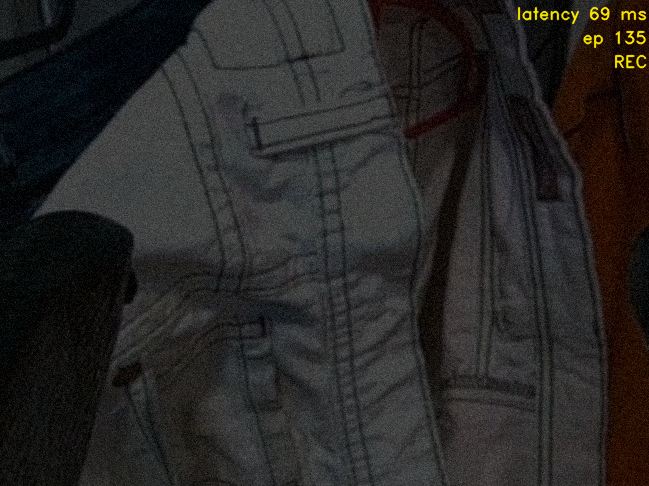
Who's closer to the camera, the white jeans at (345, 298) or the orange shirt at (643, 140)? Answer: the white jeans
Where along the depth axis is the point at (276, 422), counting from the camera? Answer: 26.6 cm
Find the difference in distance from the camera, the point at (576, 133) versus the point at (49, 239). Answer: 28.7 cm
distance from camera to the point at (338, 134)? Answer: 23.4 cm
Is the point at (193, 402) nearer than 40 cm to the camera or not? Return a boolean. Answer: true
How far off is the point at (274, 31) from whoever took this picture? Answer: 23.3 cm
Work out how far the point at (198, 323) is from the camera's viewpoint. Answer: 23.9 cm
